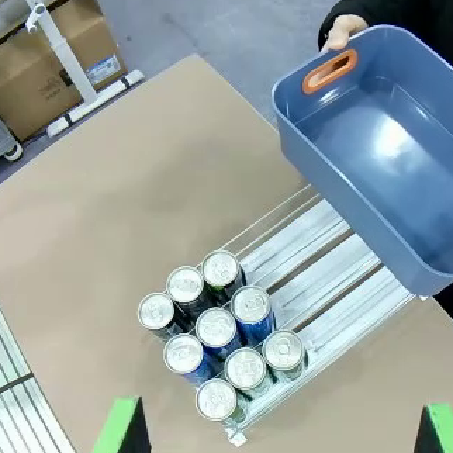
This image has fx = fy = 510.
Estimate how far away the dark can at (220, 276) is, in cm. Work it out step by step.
Real size ≈ 5.1 cm
Edges: (207, 283), (241, 266)
Size in pixels = √((241 − 207)² + (283 − 266)²) = 38 px
Depth = focal length × real size ÷ size in pixels = 510 × 5.1 ÷ 38 = 68.4 cm
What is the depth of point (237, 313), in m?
0.644
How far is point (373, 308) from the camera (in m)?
0.769
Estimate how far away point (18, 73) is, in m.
1.737
